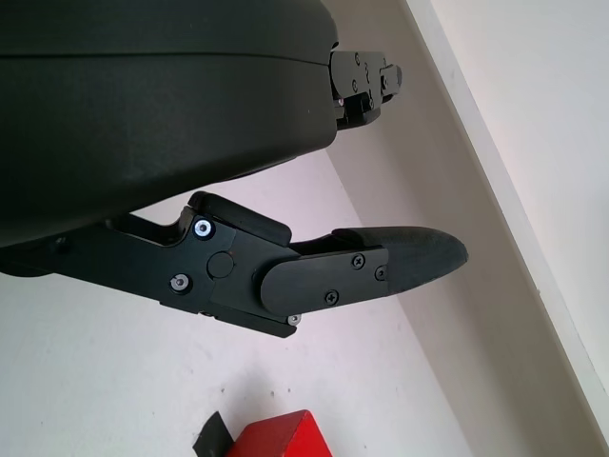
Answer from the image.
1. How far off is the spot at x=568, y=215 from whoever took this picture?
a. 108.1cm
b. 51.3cm
c. 24.3cm
b.
2. How far is the red block at x=277, y=441 from me, looking through this camera?
a. 9.3cm
b. 2.3cm
c. 19.0cm
d. 4.6cm
c.
3. what's the real distance the red block at x=277, y=441 to the spot at x=559, y=23
a. 18.6cm
b. 55.3cm
c. 32.1cm
b.
4. Could you estimate how far the spot at x=275, y=427 is from the camera?
a. 28.6cm
b. 20.3cm
b.
5. How far would I have to move to get from the spot at x=284, y=422 to the spot at x=275, y=427 in a straight line?
0.6cm.
6. Calculate the distance from the spot at x=284, y=347 to the spot at x=71, y=439.
a. 2.6cm
b. 8.5cm
c. 15.2cm
d. 4.7cm
c.
7. How far from the camera would you say the spot at x=124, y=422 is?
a. 16.0cm
b. 4.0cm
c. 8.0cm
d. 2.0cm
a.
